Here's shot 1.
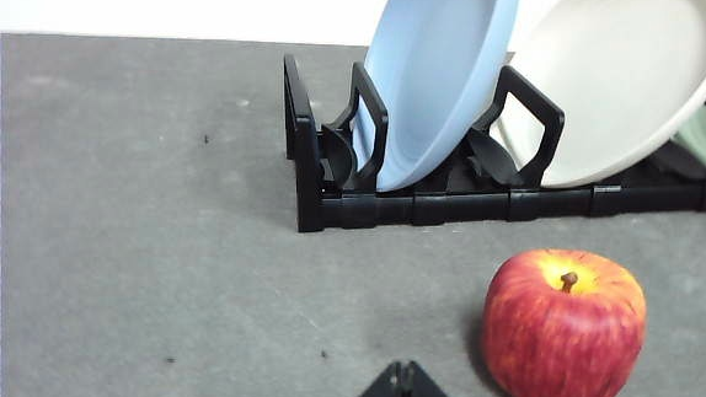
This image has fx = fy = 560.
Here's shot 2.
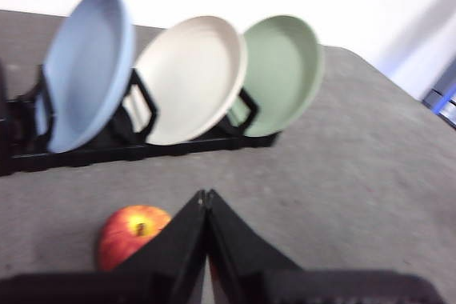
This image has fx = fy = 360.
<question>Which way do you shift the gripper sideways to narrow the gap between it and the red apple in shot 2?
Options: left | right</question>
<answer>left</answer>
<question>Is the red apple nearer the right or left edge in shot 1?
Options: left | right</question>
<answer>right</answer>
